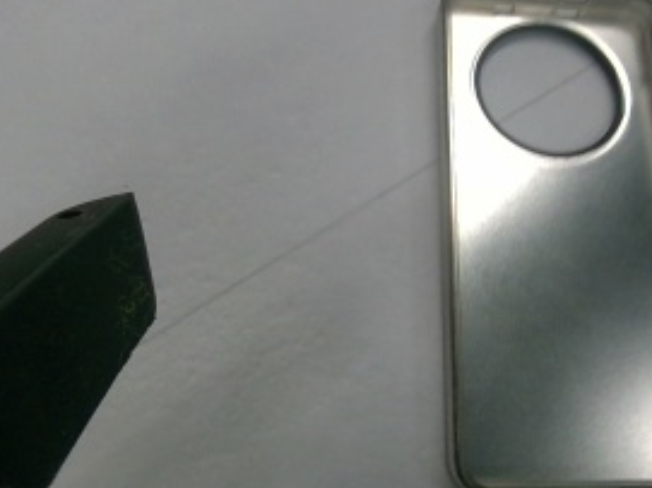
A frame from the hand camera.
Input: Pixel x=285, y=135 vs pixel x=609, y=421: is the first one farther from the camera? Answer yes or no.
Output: yes
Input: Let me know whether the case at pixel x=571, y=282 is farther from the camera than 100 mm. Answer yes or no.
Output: yes
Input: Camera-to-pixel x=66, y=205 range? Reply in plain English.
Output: It's roughly 166 mm from the lens.
